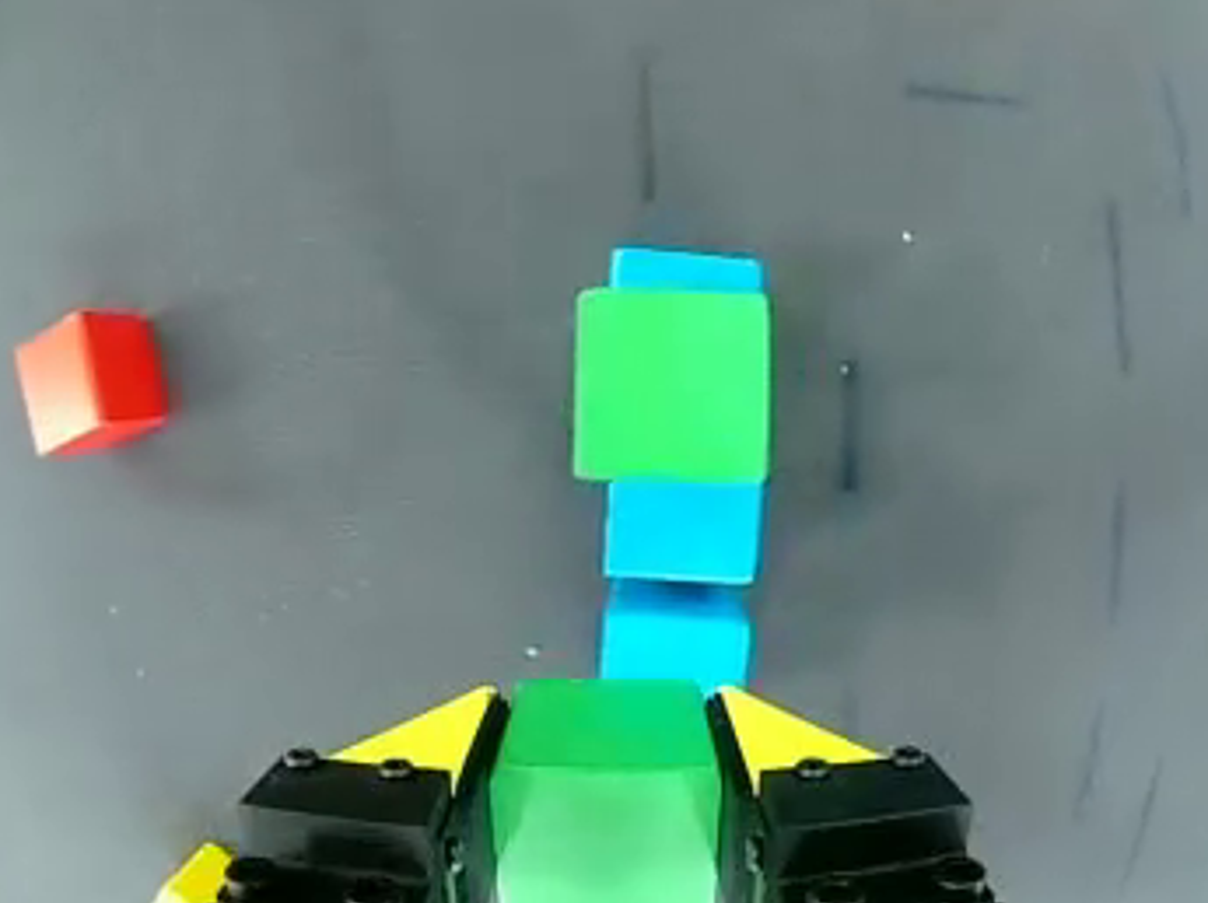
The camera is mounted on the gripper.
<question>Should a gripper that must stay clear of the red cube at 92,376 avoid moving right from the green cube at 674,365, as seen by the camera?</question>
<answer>no</answer>
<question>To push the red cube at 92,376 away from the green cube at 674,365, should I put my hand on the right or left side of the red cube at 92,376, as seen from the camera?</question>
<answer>right</answer>
